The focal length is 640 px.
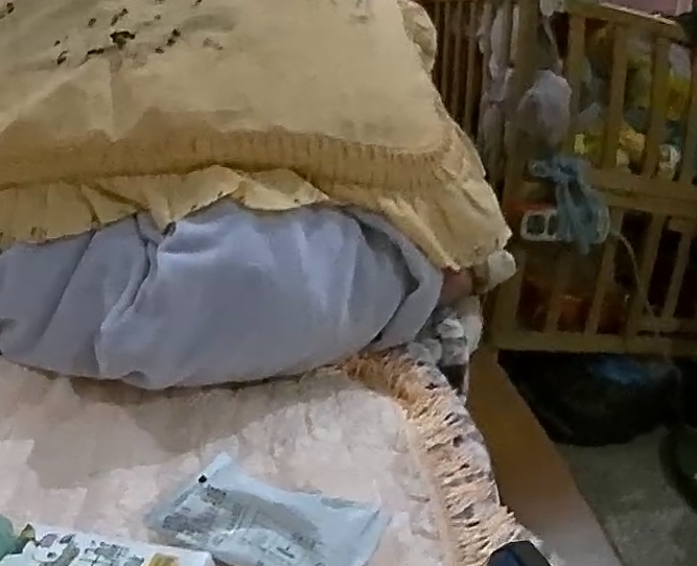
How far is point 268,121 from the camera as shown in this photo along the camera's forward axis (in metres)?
0.484

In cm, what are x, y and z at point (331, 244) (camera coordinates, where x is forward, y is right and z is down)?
(48.8, -1.2, -2.9)

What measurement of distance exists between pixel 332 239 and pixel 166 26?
0.243 metres

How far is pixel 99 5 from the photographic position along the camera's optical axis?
541 millimetres

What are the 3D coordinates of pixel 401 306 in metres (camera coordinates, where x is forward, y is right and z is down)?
(0.511, 0.043, 0.018)

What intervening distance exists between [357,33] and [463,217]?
0.657 feet

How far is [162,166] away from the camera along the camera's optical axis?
48.9cm

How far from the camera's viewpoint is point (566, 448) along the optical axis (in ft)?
3.995

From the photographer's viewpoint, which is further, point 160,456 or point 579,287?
point 579,287

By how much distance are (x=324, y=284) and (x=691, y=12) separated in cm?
94.7

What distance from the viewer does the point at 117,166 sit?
1.599ft

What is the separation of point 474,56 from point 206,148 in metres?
0.855

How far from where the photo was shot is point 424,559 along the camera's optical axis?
0.349 m

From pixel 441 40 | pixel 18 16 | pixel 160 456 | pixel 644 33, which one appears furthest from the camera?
pixel 441 40

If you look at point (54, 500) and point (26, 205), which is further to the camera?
point (26, 205)

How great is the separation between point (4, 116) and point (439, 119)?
37.1 centimetres

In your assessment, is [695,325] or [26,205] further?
[695,325]

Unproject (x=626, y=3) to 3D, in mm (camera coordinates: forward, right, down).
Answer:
(1193, 616, -594)

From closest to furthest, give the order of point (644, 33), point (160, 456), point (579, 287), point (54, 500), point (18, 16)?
1. point (54, 500)
2. point (160, 456)
3. point (18, 16)
4. point (644, 33)
5. point (579, 287)

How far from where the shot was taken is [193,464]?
42.6 centimetres

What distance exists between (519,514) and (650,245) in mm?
862

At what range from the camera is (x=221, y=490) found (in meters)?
0.357

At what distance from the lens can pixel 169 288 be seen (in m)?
0.425
